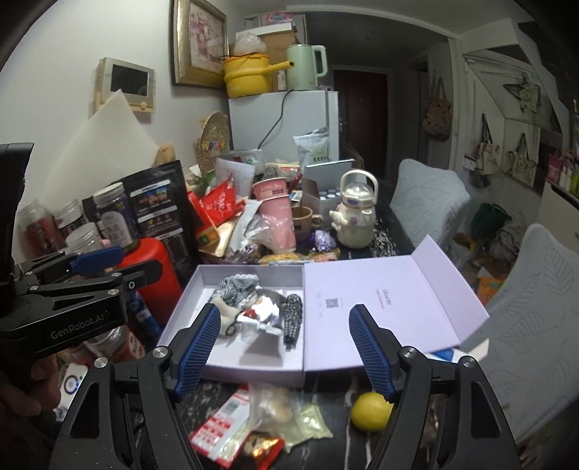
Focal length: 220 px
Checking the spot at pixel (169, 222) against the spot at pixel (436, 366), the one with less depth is the spot at pixel (436, 366).
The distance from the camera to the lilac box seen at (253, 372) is 10.2 in.
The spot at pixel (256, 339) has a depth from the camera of 13.9 in.
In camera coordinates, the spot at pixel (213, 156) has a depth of 25.8 in.
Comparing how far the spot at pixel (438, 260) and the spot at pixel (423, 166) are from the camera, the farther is the spot at pixel (423, 166).
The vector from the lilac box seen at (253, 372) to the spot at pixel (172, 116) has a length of 31.9 in.
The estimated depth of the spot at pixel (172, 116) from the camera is 24.4 in.
